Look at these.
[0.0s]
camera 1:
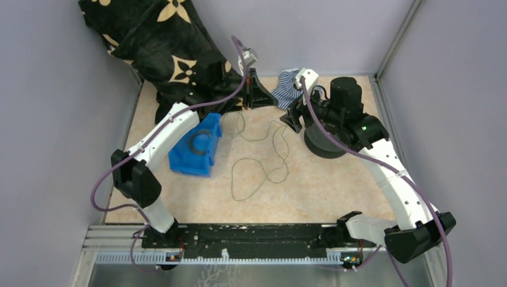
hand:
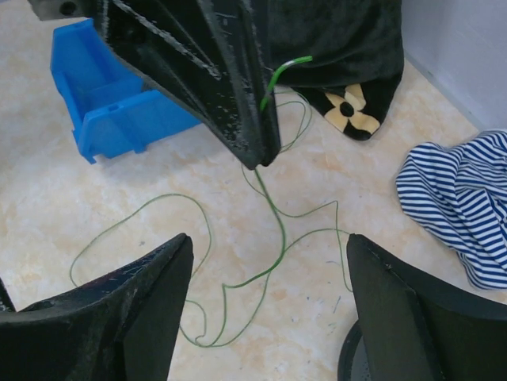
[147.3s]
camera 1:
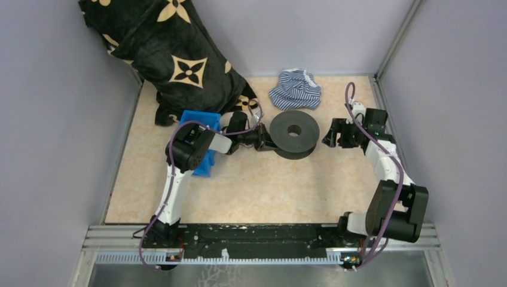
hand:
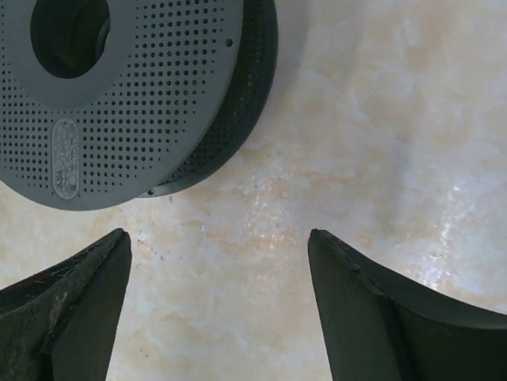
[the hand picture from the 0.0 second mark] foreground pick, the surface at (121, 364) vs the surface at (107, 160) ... The surface at (121, 364)
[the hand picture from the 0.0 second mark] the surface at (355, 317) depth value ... 0.438 metres
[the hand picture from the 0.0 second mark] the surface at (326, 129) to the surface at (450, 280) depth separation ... 0.084 metres
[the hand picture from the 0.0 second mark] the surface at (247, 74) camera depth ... 0.123 metres
